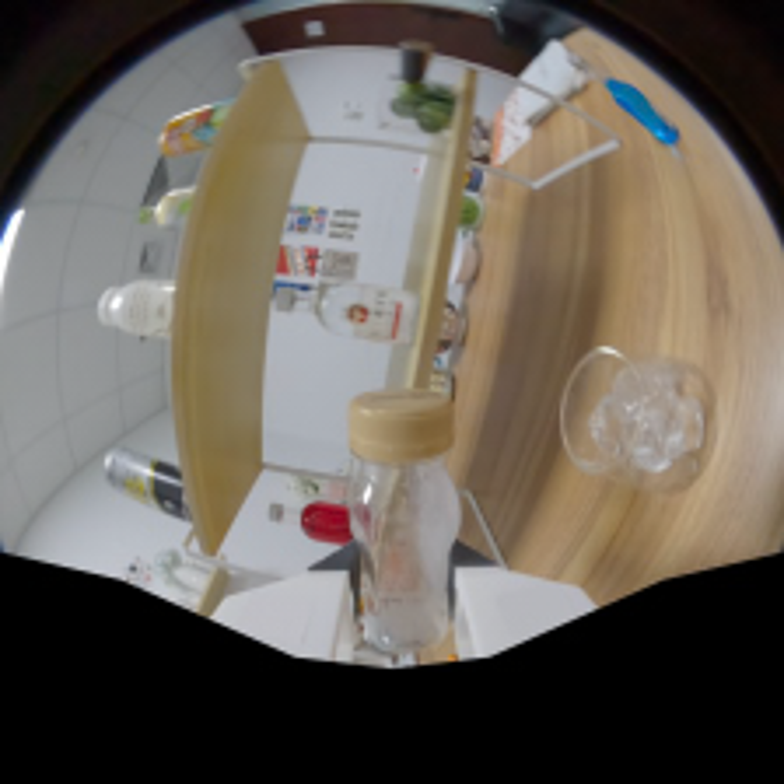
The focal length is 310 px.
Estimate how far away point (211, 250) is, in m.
0.179
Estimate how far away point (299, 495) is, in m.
1.521
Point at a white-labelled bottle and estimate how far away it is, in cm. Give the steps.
Location: (379, 313)
Endpoints: (342, 333), (349, 284)
Size in pixels = sqrt((349 - 342)^2 + (333 - 284)^2) = 49 px
True size ≈ 3.2 cm
Distance from the camera = focal length * true size / size in pixels = 310 * 3.2 / 49 = 20.2 cm
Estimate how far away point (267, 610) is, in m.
0.063
